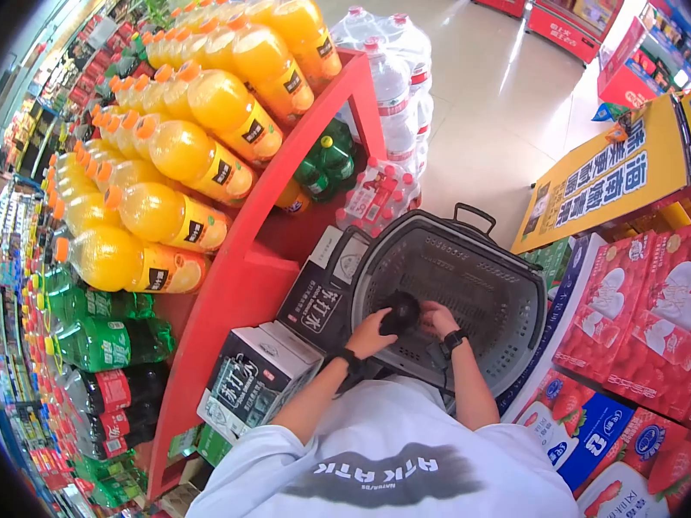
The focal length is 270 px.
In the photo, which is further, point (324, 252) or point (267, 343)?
point (324, 252)

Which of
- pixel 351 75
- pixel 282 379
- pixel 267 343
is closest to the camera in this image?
pixel 351 75

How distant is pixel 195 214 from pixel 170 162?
9.5 centimetres

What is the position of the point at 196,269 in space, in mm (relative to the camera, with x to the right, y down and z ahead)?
(-269, 20, 425)

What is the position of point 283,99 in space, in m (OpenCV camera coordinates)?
(-0.112, -0.274, 0.389)

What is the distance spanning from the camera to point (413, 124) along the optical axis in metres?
0.823

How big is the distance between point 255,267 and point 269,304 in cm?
17.2

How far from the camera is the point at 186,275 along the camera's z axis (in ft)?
1.313

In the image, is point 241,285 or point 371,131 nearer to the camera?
point 241,285

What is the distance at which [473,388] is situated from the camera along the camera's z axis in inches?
16.47

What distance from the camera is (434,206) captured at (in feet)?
4.134

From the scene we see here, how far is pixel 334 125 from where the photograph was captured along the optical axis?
28.37 inches

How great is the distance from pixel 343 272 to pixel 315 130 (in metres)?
0.412

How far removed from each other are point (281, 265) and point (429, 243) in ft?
1.333

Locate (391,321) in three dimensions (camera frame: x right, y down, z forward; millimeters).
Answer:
(123, 168, 693)

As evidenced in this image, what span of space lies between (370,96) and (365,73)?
0.084 meters

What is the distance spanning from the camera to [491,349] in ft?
2.323

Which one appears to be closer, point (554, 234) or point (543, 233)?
point (554, 234)

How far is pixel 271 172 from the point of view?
1.454 ft

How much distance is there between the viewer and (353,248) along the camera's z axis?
30.07 inches

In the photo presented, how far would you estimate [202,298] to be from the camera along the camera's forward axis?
0.441 meters

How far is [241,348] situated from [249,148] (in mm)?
439

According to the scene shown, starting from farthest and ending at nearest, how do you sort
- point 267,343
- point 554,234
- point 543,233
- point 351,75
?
point 543,233 → point 554,234 → point 267,343 → point 351,75
